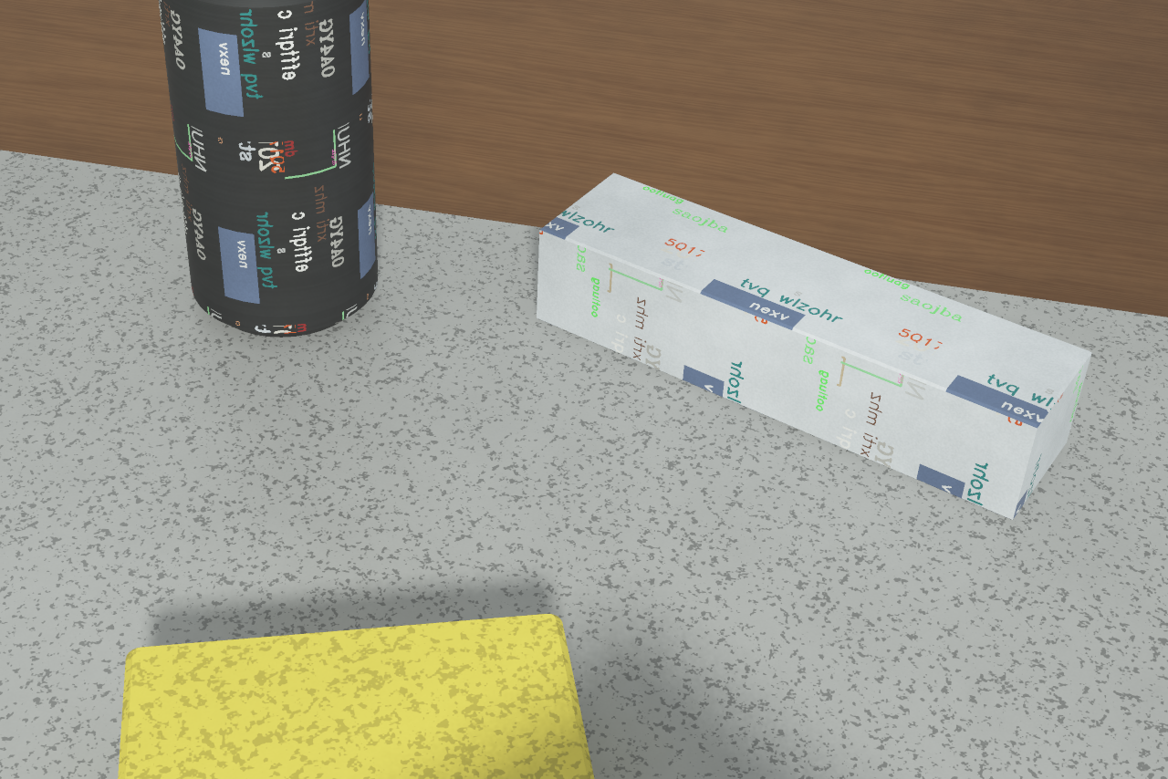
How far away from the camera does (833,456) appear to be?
1.858 feet

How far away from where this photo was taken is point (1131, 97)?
2.327 metres

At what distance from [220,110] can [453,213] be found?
1.483 m

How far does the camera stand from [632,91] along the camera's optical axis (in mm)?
2276

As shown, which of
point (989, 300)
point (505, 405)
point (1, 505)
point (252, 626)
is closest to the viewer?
point (252, 626)

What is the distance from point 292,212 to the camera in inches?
22.32

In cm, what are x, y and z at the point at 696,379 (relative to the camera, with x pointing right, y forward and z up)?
(3.8, 59.0, 0.4)

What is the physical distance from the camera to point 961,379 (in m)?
0.537

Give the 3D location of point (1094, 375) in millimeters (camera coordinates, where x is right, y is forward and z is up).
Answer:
(179, 608, 5)

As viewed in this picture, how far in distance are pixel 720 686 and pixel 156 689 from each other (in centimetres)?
15.5

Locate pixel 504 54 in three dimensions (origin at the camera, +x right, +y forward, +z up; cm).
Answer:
(-10.8, 234.3, 45.4)

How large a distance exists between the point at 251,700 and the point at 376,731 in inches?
1.29

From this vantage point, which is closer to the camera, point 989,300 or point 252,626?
point 252,626

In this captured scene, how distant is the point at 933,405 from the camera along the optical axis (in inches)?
21.21

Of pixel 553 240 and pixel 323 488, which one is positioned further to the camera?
pixel 553 240

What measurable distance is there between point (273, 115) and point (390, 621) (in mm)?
165

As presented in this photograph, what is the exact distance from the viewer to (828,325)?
557 mm

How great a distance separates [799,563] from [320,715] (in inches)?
6.57

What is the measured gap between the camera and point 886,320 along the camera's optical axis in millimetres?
561

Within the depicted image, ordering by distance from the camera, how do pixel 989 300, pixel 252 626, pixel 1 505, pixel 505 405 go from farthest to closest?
pixel 989 300
pixel 505 405
pixel 1 505
pixel 252 626

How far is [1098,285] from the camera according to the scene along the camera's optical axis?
1964 mm

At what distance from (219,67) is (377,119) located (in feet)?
5.502
